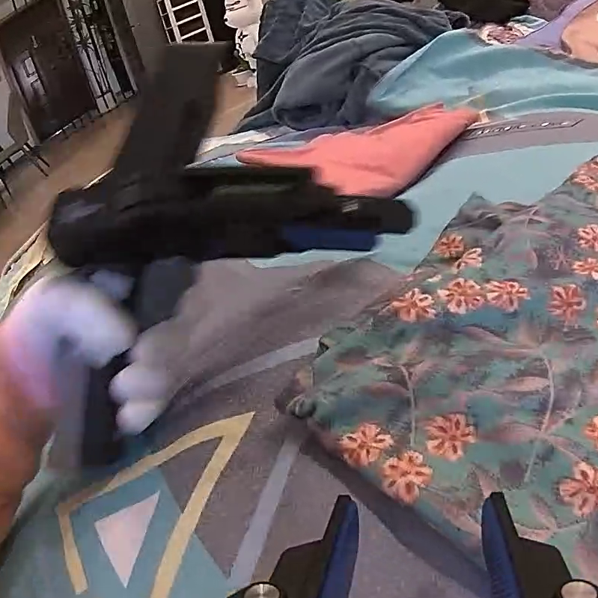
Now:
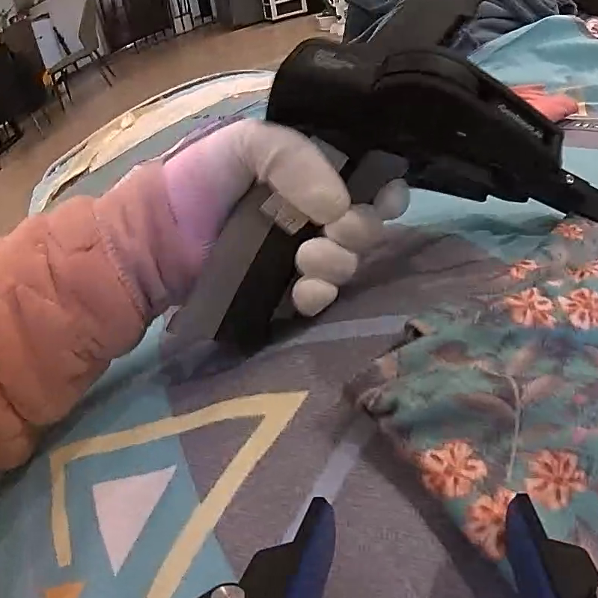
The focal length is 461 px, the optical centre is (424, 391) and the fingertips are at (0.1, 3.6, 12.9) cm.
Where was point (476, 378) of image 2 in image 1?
[374, 372]
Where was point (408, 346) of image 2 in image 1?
[318, 359]
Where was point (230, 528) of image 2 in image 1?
[207, 528]
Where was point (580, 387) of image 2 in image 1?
[460, 360]
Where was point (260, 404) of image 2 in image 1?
[218, 428]
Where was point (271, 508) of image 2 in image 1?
[237, 507]
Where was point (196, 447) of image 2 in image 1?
[173, 472]
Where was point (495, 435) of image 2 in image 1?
[397, 412]
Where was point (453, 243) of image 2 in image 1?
[359, 266]
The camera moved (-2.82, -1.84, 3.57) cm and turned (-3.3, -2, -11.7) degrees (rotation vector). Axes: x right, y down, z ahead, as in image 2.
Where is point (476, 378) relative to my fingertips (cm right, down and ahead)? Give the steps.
Match in image 1: (374, 372)
Lens distortion: small
With the camera's turn undone = (374, 372) rotated by (3.3, 2, 11.7) degrees = (398, 337)
Disparity in x = 398 − 476 = -78 px
Pixels from centre = 398 − 424 = -26 px
Depth = (focal length × move right − pixels from centre × move ahead) / disparity = (461 × (-2.82) − (-26) × 3.57) / (-78) = (-1300.02 − (-92.82)) / (-78) = -1207.2 / (-78) = 15.5 cm
Right of the camera = (x − centre x) × depth / focal length = (476 − 424) × 15.5 / 461 = 1.7 cm
Down from the camera = (y − centre y) × depth / focal length = (378 − 391) × 15.5 / 461 = -0.4 cm
From the fingertips = (right, down, depth) − fingertips = (1.7, -0.4, 15.5) − (0.1, 3.6, 12.9) = (1.6, -4.0, 2.6) cm
Is that point where the fingertips would close? no
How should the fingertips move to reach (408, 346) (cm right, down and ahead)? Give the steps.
Match in image 1: (318, 359)
Lens distortion: small
With the camera's turn undone = (318, 359) rotated by (3.3, 2, 11.7) degrees = (345, 313)
Disparity in x = 345 − 408 = -63 px
Pixels from centre = 345 − 424 = -79 px
Depth = (focal length × move right − pixels from centre × move ahead) / disparity = (461 × (-2.82) − (-79) × 3.57) / (-63) = (-1300.02 − (-282.03)) / (-63) = -1017.99 / (-63) = 16.2 cm
Right of the camera = (x − centre x) × depth / focal length = (408 − 424) × 16.2 / 461 = -0.6 cm
Down from the camera = (y − centre y) × depth / focal length = (346 − 391) × 16.2 / 461 = -1.6 cm
From the fingertips = (right, down, depth) − fingertips = (-0.6, -1.6, 16.2) − (0.1, 3.6, 12.9) = (-0.7, -5.2, 3.3) cm
Is that point where the fingertips would close? no
